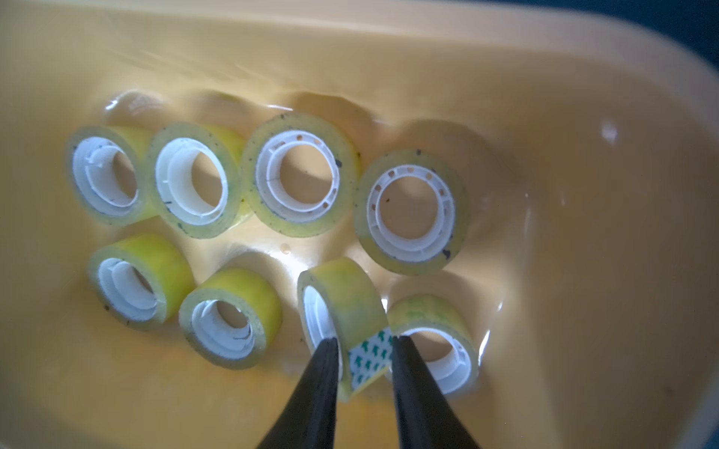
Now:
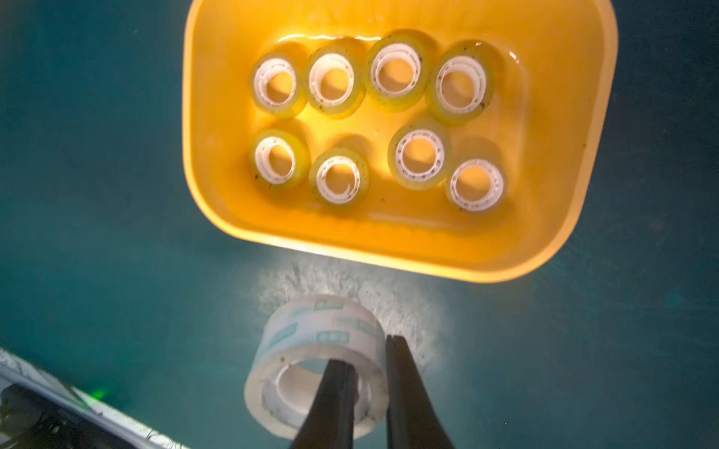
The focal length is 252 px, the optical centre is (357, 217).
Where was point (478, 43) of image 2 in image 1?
[448, 128]
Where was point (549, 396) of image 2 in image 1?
out of view
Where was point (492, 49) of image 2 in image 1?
[474, 139]
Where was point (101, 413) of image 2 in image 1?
out of view
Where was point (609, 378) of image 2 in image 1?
out of view
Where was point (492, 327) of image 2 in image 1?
out of view
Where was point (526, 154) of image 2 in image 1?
[520, 319]
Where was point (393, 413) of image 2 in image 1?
on the gripper
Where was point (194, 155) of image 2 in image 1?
out of view
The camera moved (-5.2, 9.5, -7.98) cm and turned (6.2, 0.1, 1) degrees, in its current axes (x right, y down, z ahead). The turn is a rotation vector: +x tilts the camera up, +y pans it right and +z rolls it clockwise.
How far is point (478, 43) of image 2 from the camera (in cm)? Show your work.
Match in image 1: (448, 128)
Lens distortion: small, but non-square pixels can throw off triangulation
Estimated depth ≈ 18.1 cm
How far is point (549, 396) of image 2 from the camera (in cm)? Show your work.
Match in image 1: out of view, so can't triangulate
Estimated depth ≈ 21.5 cm
